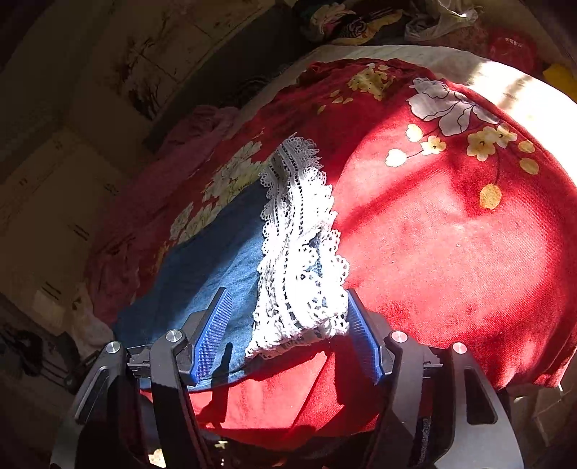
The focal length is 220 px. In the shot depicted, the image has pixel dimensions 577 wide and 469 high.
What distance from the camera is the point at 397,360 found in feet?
0.198

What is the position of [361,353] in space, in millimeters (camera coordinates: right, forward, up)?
(30, 77, -47)

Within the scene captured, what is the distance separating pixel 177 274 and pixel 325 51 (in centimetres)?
121.2

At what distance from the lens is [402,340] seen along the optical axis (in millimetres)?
67

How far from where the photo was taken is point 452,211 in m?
0.097

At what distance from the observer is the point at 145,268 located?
558mm

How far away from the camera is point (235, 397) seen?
0.473ft

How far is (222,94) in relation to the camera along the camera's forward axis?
172.5 cm

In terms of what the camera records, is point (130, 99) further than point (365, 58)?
Yes

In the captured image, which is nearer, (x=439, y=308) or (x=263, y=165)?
(x=439, y=308)

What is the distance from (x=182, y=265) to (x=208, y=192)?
0.216 metres

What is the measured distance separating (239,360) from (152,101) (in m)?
2.804

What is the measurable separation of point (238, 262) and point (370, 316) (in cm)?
14.1

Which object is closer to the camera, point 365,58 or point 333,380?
point 333,380

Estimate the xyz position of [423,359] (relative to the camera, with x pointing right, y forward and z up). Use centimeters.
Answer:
(5.0, 6.0, -4.5)

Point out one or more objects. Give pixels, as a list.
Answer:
- white lace hem (299,253)

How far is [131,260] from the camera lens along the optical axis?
2.321 ft

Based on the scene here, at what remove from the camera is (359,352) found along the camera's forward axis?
0.262 feet
